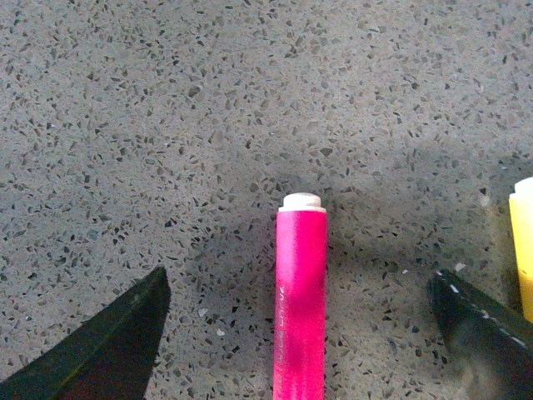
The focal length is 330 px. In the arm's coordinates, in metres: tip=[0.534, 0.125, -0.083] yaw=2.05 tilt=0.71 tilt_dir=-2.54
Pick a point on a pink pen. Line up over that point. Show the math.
Pink pen: at (301, 292)
Going straight down, the gripper lands at: (293, 278)
Gap right in the picture: about 0.003 m
Gap up in the picture: about -0.003 m
Picture right, in the arm's axes = (cos(yaw), sin(yaw)) = (cos(2.05), sin(2.05)) = (-0.461, 0.887)
Picture up, in the arm's axes = (-sin(yaw), cos(yaw)) = (-0.887, -0.461)
Move = gap right * picture right + gap up * picture up = 0.003 * (-0.461, 0.887) + (-0.003) * (-0.887, -0.461) = (0.001, 0.004) m
Goal = tip + move = (0.534, 0.125) + (0.001, 0.004) = (0.535, 0.129) m
Length of the move = sqrt(0.001^2 + 0.004^2) = 0.004 m
Lined up before the move (within 0.02 m)? 0.004 < 0.02, so yes
